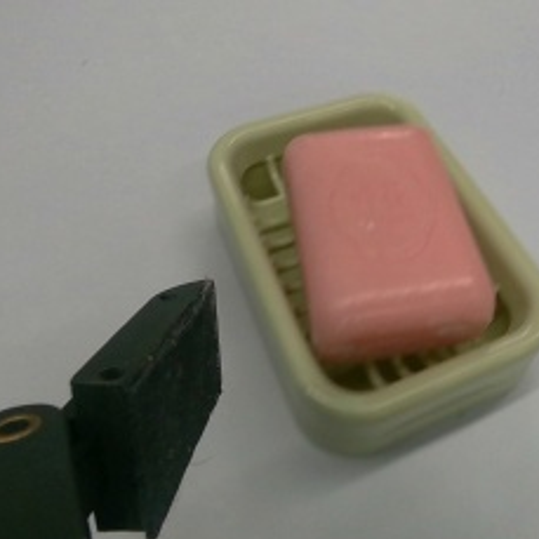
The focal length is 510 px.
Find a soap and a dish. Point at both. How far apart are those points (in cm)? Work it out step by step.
Soap: at (387, 241), depth ≈ 15.0 cm
Dish: at (394, 417), depth ≈ 14.2 cm
Difference across the image ≈ 5.0 cm
Depth difference = 15.0 - 14.2 = 0.8 cm
Distance = √(difference across the image² + depth difference²) = √(5.0² + 0.8²) = 5.1 cm
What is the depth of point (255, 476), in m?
0.156
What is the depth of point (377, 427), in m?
0.143
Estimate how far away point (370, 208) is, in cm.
15.6
